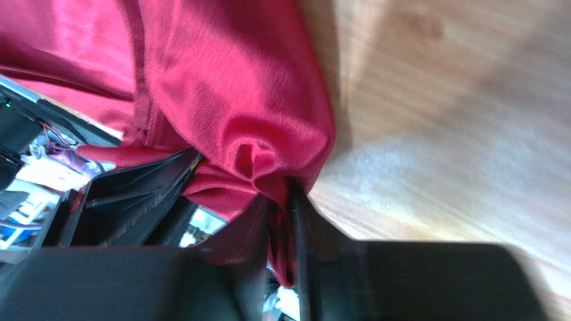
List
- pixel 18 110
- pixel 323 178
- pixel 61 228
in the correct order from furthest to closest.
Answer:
pixel 18 110
pixel 61 228
pixel 323 178

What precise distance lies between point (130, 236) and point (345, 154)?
0.130 metres

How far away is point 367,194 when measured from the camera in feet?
0.451

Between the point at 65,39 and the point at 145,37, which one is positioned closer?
the point at 145,37

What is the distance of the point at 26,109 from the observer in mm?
405

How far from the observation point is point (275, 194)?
0.409ft

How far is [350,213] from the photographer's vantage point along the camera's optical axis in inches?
6.78

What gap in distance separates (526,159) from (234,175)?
0.123 metres

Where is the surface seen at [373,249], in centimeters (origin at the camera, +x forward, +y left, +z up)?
(3.4, -1.1, -1.1)

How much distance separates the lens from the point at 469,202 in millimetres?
102

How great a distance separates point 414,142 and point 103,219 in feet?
0.608

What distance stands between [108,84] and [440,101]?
0.595ft

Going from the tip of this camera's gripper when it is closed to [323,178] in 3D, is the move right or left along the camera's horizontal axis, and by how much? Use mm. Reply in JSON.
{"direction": "right", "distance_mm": 22}

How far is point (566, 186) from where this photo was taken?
0.075 meters

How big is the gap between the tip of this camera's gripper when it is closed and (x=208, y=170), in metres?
0.051

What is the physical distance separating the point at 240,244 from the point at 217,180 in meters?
0.096

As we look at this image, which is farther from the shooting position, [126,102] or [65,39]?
[126,102]

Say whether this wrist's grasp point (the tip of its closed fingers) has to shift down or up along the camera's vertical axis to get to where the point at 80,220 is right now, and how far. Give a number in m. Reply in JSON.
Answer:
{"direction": "down", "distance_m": 0.019}

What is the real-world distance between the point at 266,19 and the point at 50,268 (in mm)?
69

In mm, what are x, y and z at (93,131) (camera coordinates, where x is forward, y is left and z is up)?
(375, 248, 37)

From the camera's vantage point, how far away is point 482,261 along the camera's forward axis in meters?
0.033

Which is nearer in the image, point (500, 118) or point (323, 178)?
point (500, 118)

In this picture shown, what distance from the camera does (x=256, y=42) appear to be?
0.270 feet

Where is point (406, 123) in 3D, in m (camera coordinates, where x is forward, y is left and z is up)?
(0.084, -0.037, 0.011)

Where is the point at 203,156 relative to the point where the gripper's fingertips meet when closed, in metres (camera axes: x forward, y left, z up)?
(0.031, 0.049, 0.019)

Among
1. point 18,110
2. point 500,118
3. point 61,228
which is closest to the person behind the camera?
point 500,118

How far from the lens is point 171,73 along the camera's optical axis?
0.119 m
